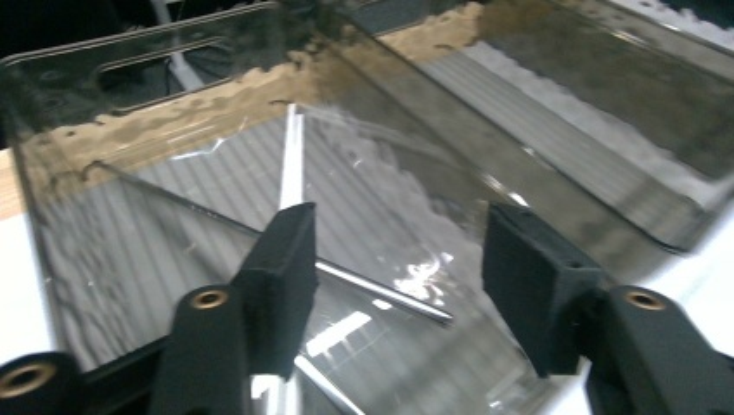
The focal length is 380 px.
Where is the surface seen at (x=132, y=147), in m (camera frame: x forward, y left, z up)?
(0.245, 0.154, 0.039)

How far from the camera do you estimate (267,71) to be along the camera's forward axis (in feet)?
0.882

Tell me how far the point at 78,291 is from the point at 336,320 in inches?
4.24

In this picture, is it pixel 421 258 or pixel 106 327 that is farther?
pixel 421 258

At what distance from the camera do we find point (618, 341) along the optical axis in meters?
0.061

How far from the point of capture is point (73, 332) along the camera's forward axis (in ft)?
0.364

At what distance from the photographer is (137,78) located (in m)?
0.226

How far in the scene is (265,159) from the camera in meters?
0.255

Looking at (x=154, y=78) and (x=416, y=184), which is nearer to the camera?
(x=416, y=184)

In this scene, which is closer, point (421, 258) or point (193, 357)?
point (193, 357)

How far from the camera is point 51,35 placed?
1082 millimetres

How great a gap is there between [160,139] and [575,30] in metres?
0.302

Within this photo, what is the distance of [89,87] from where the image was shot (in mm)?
213

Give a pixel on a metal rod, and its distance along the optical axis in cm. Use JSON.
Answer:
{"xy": [390, 296], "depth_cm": 20.0}

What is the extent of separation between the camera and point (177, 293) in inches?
7.60

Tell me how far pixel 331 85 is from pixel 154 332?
0.170 m

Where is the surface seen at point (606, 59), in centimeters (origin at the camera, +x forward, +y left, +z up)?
(26.2, -16.9, 10.4)

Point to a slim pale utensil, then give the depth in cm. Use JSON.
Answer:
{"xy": [291, 159], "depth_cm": 25.6}

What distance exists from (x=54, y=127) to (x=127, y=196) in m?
0.053
